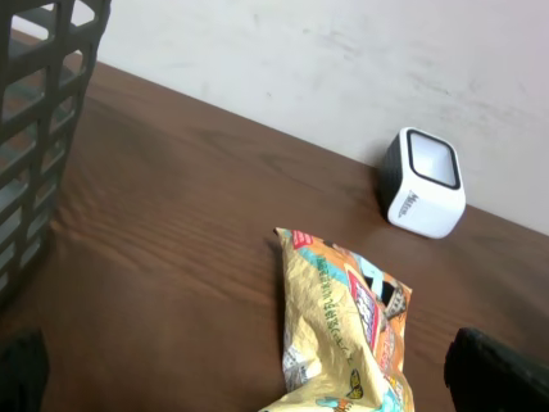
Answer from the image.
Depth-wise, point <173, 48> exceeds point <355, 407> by 35.2cm.
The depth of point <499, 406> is 7.8cm.
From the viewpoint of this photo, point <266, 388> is 28.1cm away.
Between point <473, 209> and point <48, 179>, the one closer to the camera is point <48, 179>.
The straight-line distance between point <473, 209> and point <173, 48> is 51.4cm.
